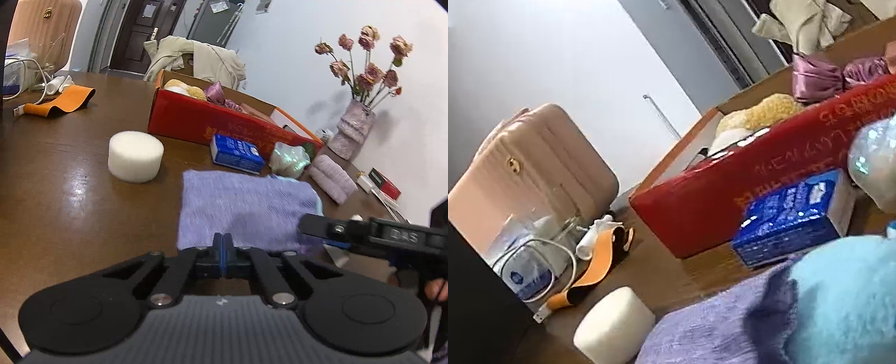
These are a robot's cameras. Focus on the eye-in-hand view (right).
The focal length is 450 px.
(1) From where the camera is, is the blue plush toy at (859,314) the more distant one compared to point (629,66)? (yes/no)
Solution: No
(2) How far back from the lens is point (644,16)? Answer in a sentence.
Solution: Point (644,16) is at a depth of 2.98m.
(3) In three-dimensional space, how far apart are the blue plush toy at (859,314) and point (644,16)? Answer in a sentence.
Solution: Between the blue plush toy at (859,314) and point (644,16), the distance is 3.09m.
(4) Which is nearer to the camera, would you say: point (733,84) or point (634,34)? Answer in a sentence.
Solution: Of point (733,84) and point (634,34), the shallower in depth is point (634,34).
(5) Let me check the distance from point (733,84) to point (765,217). Answer in a sentence.
Solution: The segment joining point (733,84) and point (765,217) has a length of 3.44m.
(6) Which is closer to the camera if you compare point (450,355) and point (840,227)? Answer in a sentence.
Solution: Comparing point (450,355) with point (840,227), the nearer to the camera is point (840,227).
